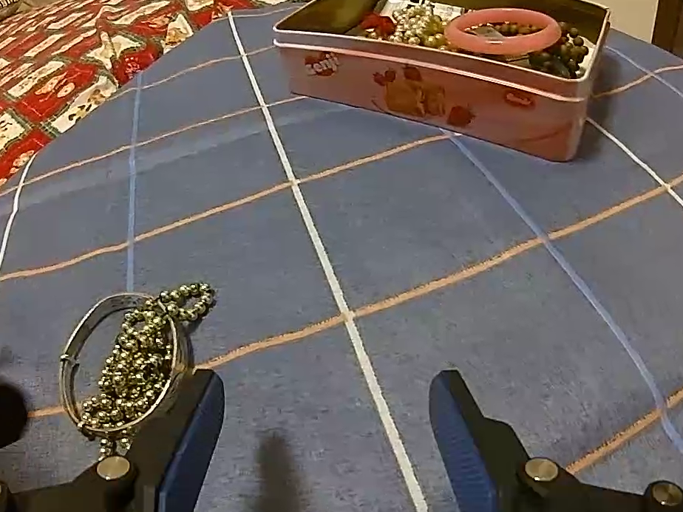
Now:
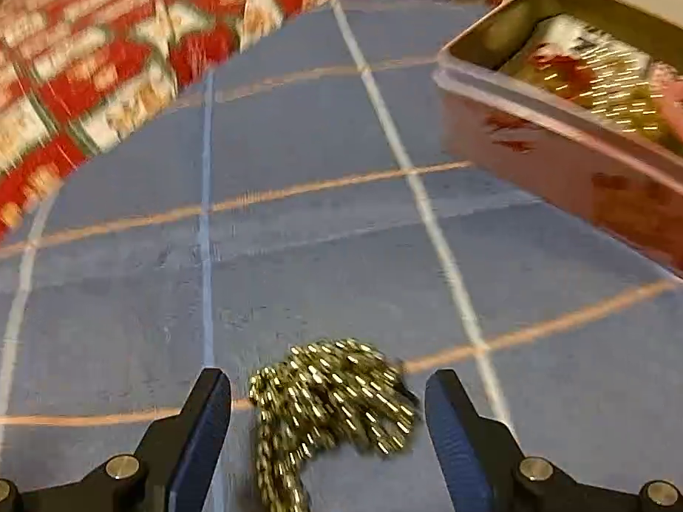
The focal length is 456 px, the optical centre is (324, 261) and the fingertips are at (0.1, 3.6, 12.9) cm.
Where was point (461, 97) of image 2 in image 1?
[286, 49]
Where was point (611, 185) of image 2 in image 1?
[387, 79]
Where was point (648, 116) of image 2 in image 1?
[440, 40]
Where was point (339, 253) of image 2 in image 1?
[217, 152]
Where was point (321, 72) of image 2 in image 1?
[215, 61]
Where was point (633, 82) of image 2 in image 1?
[431, 21]
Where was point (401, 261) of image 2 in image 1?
[251, 150]
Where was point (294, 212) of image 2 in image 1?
[190, 140]
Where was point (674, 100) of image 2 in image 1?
[461, 24]
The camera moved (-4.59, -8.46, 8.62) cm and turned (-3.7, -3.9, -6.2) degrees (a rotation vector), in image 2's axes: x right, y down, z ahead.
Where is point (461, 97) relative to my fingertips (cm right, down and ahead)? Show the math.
In image 1: (286, 49)
Lens distortion: too large to triangulate
Depth ≈ 17.4 cm
Right of the camera ≈ 5.7 cm
Down from the camera ≈ -6.8 cm
Offset = (right, down, depth) − fingertips = (5.7, -6.8, 17.4) − (0.1, 3.6, 12.9) = (5.6, -10.4, 4.5) cm
Would the fingertips close on that exact spot? no
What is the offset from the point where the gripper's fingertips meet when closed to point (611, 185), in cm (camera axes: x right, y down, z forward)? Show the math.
In image 1: (387, 79)
Lens distortion: too large to triangulate
Depth ≈ 14.7 cm
Right of the camera ≈ 11.0 cm
Down from the camera ≈ -2.9 cm
Offset = (right, down, depth) − fingertips = (11.0, -2.9, 14.7) − (0.1, 3.6, 12.9) = (10.9, -6.5, 1.8) cm
Would the fingertips close on that exact spot? no
